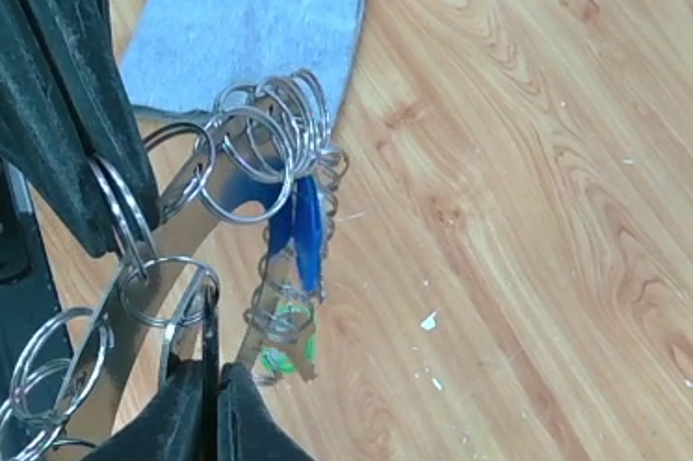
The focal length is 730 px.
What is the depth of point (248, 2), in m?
0.571
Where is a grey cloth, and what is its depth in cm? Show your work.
Position in the image: (246, 6)
Opposite edges: (146, 11), (353, 56)
Apparent span = sqrt((353 - 146)^2 + (56 - 11)^2) = 212 px
True span: about 17.3 cm
Depth = focal length * true span / apparent span = 730 * 17.3 / 212 = 59.6 cm
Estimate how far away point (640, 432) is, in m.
0.429
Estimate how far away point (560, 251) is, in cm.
48.5
